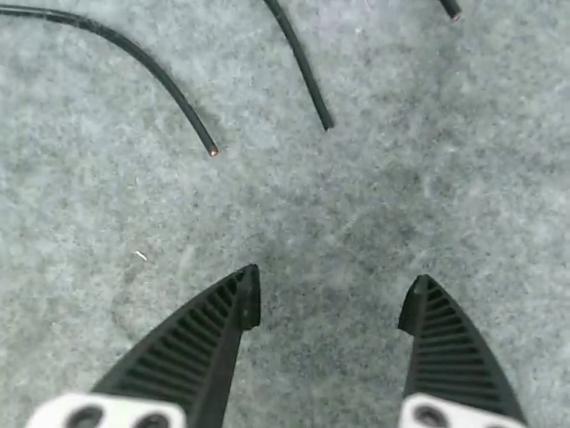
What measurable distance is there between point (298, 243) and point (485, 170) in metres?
0.071

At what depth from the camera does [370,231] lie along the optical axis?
139 millimetres

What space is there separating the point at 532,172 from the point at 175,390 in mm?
133

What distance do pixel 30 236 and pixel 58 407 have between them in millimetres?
88

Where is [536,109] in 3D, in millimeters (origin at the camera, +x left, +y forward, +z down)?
(-87, 144, -38)

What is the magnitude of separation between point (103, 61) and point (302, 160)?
80 millimetres

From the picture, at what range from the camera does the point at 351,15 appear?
14.8cm

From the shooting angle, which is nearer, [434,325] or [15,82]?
[434,325]

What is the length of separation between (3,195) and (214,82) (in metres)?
0.083

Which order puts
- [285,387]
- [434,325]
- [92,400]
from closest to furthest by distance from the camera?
[92,400], [434,325], [285,387]

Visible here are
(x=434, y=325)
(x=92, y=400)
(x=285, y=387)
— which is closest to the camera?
(x=92, y=400)

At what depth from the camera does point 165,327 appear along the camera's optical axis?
0.095 m

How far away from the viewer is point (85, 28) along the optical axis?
14.6cm

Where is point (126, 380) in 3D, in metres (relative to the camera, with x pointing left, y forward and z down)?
(0.034, 0.081, 0.033)

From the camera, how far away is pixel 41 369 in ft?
0.439

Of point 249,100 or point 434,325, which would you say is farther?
point 249,100

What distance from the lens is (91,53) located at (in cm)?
14.5

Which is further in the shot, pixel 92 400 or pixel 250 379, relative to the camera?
pixel 250 379

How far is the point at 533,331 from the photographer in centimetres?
13.6

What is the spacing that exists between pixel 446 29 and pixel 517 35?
0.087ft

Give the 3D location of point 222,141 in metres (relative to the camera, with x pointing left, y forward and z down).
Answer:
(0.026, 0.142, -0.026)

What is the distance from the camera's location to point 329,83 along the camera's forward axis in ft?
0.476

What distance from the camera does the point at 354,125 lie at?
0.470 feet
